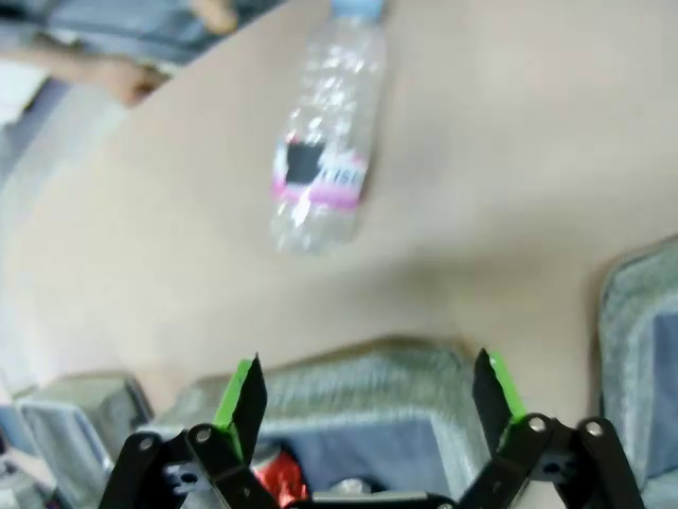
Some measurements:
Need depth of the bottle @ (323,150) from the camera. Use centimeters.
Roughly 20.9 cm.
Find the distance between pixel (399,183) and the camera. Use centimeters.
Roughly 24.8 cm.
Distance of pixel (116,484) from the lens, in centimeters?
Roughly 7.5 cm.
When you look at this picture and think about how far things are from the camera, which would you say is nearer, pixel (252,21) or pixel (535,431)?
Pixel (535,431).
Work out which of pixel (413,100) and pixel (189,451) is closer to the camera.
Pixel (189,451).
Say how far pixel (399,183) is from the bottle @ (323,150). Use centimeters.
Roughly 6.3 cm.
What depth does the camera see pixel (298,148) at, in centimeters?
Roughly 21.1 cm.
